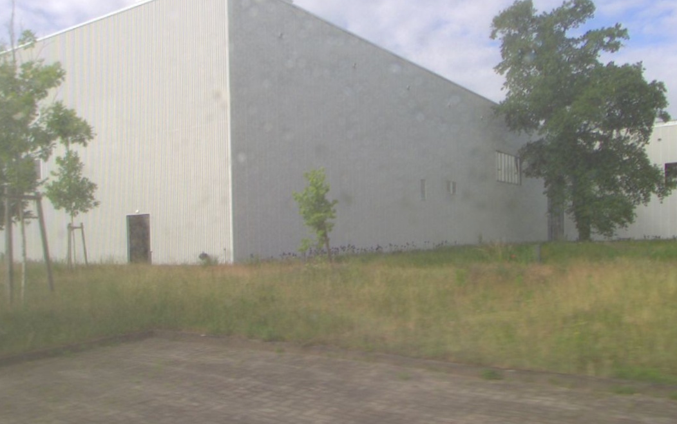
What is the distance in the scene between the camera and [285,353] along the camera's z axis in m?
7.78

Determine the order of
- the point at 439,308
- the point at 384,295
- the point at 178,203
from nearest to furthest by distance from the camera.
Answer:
the point at 439,308 → the point at 384,295 → the point at 178,203

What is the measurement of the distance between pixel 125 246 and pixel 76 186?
13214 millimetres

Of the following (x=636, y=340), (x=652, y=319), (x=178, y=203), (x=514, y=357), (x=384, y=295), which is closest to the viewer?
(x=514, y=357)

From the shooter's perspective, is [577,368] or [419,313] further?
[419,313]

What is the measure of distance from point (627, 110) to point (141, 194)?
45011mm

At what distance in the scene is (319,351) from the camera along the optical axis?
25.1 feet

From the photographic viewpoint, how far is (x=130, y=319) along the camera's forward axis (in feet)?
31.0

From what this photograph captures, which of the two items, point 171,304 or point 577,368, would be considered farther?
point 171,304

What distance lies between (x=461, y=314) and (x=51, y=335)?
248 inches

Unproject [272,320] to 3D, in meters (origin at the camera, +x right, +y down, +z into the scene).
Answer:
(-0.97, 1.50, 9.02)

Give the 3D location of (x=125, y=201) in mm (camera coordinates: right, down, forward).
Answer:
(-12573, -636, 36551)

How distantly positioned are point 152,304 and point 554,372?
22.3 ft

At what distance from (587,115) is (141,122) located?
38923 mm

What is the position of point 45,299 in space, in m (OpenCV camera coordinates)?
(-4.46, 1.26, 9.26)

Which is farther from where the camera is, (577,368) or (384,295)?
(384,295)

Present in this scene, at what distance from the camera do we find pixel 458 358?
701cm

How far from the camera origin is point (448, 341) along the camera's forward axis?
7911 mm

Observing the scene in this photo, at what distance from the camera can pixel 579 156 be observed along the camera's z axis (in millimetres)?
62010

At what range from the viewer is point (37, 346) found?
25.6 ft

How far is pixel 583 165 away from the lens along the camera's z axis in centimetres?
6249

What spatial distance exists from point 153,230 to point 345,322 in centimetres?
2830

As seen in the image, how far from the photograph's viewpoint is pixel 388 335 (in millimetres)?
8389
